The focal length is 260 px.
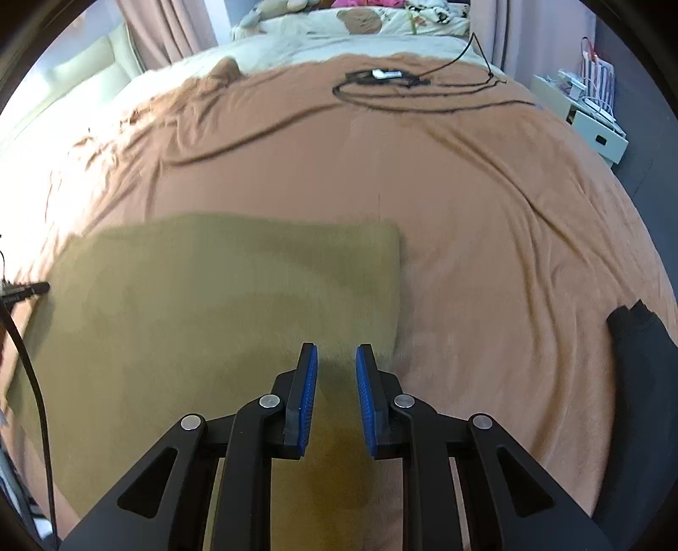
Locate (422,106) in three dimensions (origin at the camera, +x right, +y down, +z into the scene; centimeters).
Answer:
(11.2, -24.4, 29.8)

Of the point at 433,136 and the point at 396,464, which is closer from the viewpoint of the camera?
the point at 396,464

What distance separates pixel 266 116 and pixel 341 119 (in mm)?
122

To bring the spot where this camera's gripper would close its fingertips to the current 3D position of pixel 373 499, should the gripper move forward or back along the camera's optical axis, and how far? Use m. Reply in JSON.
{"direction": "back", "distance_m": 0.026}

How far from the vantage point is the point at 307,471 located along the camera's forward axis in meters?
0.119

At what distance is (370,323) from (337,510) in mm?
108

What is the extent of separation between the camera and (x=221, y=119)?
0.355 metres

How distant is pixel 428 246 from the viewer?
186mm

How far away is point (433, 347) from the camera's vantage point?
0.146 metres

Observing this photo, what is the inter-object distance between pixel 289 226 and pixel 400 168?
0.393 ft

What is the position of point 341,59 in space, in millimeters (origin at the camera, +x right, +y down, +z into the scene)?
(2, -527, 468)

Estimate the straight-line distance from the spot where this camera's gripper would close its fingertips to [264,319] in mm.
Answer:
62

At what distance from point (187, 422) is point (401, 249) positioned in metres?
0.165

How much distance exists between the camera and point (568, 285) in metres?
0.153

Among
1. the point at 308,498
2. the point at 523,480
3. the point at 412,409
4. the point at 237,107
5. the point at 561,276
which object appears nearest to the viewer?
the point at 523,480

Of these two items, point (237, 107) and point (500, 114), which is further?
point (237, 107)

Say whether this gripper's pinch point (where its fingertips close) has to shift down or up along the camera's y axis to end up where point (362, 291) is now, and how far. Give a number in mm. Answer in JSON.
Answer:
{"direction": "up", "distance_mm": 33}

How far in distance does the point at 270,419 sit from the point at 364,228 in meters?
0.157

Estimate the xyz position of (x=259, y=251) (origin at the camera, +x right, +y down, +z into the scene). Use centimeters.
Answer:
(-6.0, -2.6, 19.6)

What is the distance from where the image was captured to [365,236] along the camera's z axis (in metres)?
0.194

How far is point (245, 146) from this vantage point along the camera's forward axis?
29.9 cm

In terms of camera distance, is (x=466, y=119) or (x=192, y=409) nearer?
(x=192, y=409)

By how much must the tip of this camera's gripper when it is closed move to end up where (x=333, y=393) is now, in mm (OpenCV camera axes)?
(-5, 21, 8)

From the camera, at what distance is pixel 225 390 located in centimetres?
13.9

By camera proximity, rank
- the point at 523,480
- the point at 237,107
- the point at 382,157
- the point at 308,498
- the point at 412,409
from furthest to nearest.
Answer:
the point at 237,107
the point at 382,157
the point at 308,498
the point at 412,409
the point at 523,480

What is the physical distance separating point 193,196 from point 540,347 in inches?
13.95

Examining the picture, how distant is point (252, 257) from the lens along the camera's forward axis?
19.4cm
